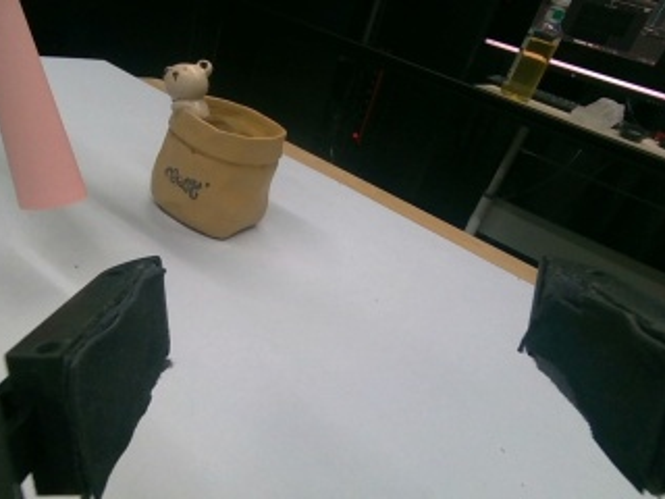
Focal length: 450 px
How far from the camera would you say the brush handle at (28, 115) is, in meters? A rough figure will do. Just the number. 0.21
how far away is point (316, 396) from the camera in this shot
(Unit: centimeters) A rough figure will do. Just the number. 22
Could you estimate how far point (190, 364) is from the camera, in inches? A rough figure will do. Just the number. 8
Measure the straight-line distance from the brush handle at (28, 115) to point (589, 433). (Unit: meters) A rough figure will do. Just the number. 0.34
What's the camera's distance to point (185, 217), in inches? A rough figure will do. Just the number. 12
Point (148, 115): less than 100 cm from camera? yes
